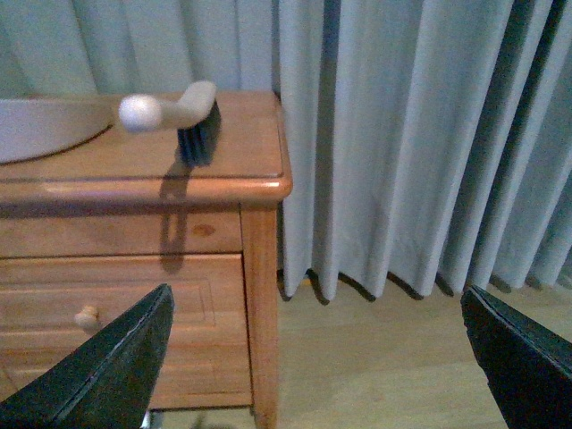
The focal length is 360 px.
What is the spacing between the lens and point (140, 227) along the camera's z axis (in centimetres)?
37.2

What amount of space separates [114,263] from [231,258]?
12.7 centimetres

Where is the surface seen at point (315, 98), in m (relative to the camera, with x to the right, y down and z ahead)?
(0.057, -0.230, 0.681)

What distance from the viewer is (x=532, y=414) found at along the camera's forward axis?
3.01 inches

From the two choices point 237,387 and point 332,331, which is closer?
point 237,387

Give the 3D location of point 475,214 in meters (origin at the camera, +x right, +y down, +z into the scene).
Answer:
(0.416, -0.009, 0.775)

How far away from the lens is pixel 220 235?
0.381 meters

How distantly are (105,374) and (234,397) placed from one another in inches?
21.00

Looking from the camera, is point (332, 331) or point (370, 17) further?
point (332, 331)

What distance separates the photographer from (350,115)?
2.203 ft

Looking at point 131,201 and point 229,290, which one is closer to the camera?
point 131,201

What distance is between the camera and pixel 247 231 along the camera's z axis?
0.375m

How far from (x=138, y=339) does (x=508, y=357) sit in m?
0.086

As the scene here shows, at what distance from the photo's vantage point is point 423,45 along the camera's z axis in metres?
0.596

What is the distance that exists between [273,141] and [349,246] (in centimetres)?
48.9

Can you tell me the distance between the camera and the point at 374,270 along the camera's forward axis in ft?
2.835

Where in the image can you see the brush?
(183, 111)

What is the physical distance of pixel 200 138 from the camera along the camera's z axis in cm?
39.3
